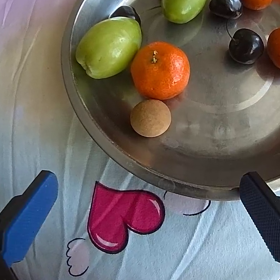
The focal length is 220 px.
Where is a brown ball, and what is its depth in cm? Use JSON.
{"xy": [150, 117], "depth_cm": 14.4}
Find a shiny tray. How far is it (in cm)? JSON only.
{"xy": [214, 177], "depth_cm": 12.9}
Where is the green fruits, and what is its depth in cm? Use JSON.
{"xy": [109, 46], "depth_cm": 14.0}
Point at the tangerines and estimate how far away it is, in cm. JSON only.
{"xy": [160, 69], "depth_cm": 13.8}
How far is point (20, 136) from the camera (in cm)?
16.4
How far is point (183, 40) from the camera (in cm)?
18.0
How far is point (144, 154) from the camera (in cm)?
13.7
